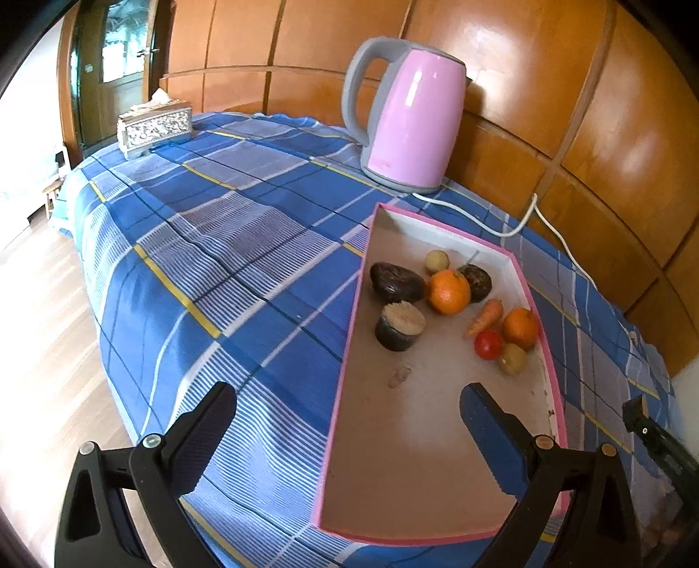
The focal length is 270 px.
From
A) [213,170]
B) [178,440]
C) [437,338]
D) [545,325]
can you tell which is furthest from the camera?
[213,170]

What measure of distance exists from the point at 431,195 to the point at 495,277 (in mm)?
197

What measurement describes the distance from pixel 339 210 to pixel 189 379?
258mm

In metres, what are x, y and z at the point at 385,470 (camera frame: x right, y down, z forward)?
(0.024, 0.104, 0.143)

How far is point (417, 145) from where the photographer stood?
341mm

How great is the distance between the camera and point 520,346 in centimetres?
21.7

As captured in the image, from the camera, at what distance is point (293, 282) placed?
22.8 cm

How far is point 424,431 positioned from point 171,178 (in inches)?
18.41

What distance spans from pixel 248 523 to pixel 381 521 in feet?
0.36

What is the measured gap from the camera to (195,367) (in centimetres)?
16.7

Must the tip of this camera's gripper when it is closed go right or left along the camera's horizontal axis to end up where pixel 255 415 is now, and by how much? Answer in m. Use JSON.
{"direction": "left", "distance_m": 0.059}

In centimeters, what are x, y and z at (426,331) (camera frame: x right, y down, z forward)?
(6.7, 2.3, 22.0)

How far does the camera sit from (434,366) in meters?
0.20

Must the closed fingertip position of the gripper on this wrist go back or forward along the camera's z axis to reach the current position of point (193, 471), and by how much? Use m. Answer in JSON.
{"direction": "back", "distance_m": 0.068}

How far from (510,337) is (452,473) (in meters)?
0.14

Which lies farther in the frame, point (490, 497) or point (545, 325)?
point (545, 325)

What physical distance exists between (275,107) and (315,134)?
256 mm

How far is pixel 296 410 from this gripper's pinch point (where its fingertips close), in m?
0.06

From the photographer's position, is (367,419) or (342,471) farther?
(367,419)

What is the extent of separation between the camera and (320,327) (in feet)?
0.67

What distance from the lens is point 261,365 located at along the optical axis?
17.4 centimetres

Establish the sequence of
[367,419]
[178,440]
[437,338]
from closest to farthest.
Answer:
[178,440], [367,419], [437,338]

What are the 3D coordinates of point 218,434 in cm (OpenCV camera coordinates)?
(-4.8, 4.8, 8.3)

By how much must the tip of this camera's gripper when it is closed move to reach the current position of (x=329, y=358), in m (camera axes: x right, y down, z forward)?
(-0.012, 0.004, 0.058)

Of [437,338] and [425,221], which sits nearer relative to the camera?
[437,338]

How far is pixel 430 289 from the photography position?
23.0cm

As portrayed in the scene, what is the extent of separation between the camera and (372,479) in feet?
0.46
